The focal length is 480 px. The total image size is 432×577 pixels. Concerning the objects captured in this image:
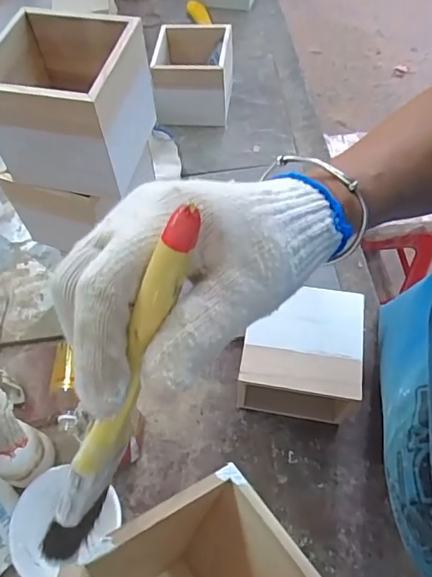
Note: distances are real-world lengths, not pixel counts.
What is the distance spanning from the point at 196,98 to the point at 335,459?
58.8 centimetres

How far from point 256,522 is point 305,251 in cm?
18.1

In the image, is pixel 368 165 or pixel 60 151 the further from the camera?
pixel 60 151

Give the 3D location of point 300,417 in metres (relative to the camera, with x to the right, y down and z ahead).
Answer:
(0.102, 0.156, 0.596)

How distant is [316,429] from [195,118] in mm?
548

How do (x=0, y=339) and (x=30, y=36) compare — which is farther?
(x=0, y=339)

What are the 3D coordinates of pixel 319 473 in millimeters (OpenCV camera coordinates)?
(117, 209, 562)

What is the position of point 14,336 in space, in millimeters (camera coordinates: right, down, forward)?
(-279, 66, 653)

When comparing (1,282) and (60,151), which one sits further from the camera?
(1,282)

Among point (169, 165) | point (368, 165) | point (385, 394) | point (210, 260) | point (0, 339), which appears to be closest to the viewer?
point (210, 260)

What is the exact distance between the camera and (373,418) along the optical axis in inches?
23.13

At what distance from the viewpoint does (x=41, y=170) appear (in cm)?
46.2

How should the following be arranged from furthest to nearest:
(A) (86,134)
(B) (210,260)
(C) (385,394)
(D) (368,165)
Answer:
1. (C) (385,394)
2. (A) (86,134)
3. (D) (368,165)
4. (B) (210,260)

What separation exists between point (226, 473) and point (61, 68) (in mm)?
423

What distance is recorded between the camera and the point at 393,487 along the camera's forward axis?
39.5 centimetres

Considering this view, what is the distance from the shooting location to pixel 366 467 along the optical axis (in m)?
0.561

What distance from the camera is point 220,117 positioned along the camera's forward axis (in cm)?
82.6

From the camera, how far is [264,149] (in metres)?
0.805

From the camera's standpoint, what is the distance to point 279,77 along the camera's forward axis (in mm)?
887

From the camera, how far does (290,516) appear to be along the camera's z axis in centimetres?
53.9

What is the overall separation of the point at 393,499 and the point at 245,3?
0.999 metres

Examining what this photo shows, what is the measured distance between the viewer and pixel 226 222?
196 mm

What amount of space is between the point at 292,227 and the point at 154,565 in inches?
11.02
